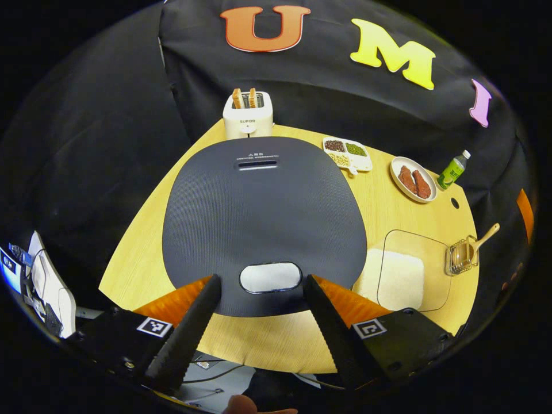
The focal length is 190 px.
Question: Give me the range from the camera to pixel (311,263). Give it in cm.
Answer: 14.0 cm

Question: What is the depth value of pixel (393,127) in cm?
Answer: 53.3 cm

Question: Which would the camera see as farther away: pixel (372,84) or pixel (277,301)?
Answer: Pixel (372,84)

